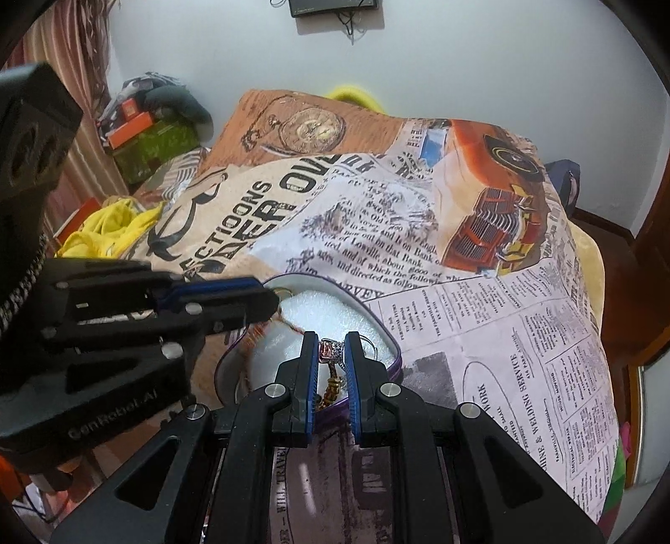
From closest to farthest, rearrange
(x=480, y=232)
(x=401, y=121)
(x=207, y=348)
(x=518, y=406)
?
(x=518, y=406) → (x=207, y=348) → (x=480, y=232) → (x=401, y=121)

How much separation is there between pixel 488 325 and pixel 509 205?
0.23m

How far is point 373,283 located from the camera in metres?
0.20

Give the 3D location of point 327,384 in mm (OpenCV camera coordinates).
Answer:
(-3, 59, 127)

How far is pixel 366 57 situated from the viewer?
0.89 meters

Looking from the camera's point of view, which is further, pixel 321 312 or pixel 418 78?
pixel 418 78

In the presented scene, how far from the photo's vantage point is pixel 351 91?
1.04 meters

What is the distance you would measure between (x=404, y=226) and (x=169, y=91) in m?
1.62

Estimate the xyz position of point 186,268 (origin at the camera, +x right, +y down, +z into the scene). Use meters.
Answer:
(-0.142, -0.004, 0.219)

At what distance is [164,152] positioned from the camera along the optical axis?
1173mm

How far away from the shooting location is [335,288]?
0.16 meters

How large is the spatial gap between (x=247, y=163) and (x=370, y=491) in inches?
18.96

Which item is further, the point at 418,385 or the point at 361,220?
the point at 361,220

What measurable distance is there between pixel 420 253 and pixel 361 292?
0.07m

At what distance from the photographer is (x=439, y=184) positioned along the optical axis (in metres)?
0.36

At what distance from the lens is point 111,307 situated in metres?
0.09

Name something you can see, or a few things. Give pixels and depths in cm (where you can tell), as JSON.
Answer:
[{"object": "dark screen", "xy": [335, 3]}, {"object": "red stone", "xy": [330, 351], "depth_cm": 13.1}, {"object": "foam", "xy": [317, 310], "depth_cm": 16.1}, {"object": "heart-shaped purple tin", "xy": [376, 322], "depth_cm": 14.0}]

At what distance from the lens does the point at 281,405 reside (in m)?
0.07
